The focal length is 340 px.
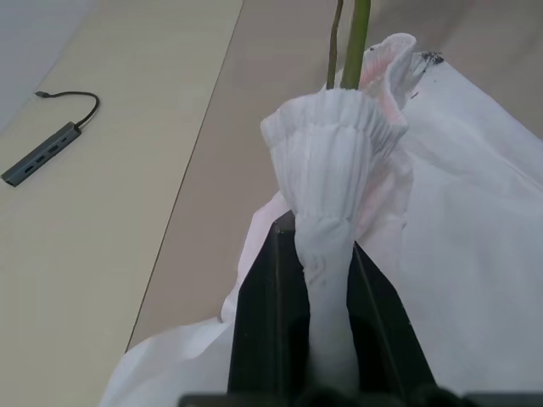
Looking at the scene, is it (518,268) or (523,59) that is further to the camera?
(523,59)

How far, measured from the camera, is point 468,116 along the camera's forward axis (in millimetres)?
249

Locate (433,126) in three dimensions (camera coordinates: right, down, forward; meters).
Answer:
(0.120, -0.059, 0.248)

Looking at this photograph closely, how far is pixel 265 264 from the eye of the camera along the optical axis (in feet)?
0.214

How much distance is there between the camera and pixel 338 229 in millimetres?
64

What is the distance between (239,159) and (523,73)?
0.872 feet

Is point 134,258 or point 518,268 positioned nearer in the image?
point 518,268

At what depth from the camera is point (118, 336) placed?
0.266 m

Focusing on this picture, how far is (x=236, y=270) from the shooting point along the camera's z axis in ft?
0.871

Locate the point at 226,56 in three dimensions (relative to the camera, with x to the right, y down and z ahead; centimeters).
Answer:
(-6.5, -21.0, 46.7)

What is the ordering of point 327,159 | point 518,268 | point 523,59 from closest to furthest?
point 327,159 < point 518,268 < point 523,59

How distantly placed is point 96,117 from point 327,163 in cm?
51.9

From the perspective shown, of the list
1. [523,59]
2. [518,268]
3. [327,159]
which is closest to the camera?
[327,159]

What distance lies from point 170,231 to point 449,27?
35.8cm

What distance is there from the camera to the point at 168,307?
0.266 meters

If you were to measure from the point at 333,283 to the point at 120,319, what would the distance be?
10.38 inches

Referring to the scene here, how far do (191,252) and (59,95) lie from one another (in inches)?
18.26

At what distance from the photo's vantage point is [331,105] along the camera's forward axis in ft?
0.220

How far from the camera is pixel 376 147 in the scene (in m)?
0.070

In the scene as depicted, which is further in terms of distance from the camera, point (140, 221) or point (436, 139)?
point (140, 221)

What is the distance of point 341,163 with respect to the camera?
2.55 inches

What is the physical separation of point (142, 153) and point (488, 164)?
1.162 feet

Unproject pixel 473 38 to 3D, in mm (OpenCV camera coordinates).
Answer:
(201, -168, 332)
